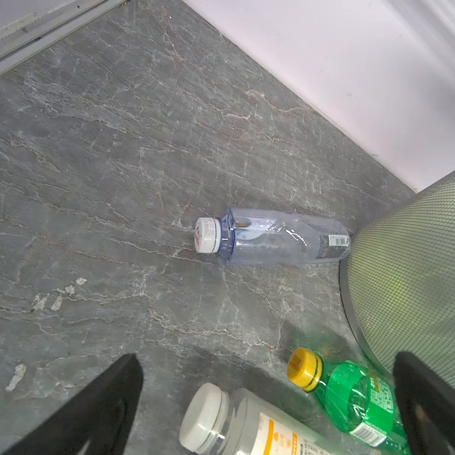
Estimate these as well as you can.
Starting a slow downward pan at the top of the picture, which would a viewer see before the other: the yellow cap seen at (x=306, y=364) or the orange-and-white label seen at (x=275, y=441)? the yellow cap
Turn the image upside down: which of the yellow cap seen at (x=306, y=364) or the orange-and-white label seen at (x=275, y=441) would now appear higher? the orange-and-white label
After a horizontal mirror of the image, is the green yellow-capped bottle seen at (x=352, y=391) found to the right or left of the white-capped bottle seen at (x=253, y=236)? left
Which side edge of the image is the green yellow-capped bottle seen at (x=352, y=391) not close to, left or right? left
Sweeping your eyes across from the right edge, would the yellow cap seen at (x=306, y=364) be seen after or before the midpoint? before
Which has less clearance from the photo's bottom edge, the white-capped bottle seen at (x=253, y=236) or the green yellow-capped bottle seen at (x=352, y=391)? the green yellow-capped bottle
